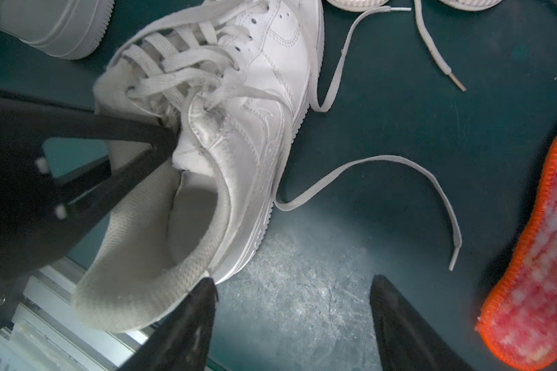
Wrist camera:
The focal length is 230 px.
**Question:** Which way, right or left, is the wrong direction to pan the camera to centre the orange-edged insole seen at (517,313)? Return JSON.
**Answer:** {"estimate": "left"}

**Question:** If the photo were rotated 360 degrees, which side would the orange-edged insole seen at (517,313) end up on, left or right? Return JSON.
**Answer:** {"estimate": "right"}

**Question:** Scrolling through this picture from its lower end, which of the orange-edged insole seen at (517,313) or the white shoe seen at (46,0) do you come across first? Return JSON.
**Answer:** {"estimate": "the orange-edged insole"}

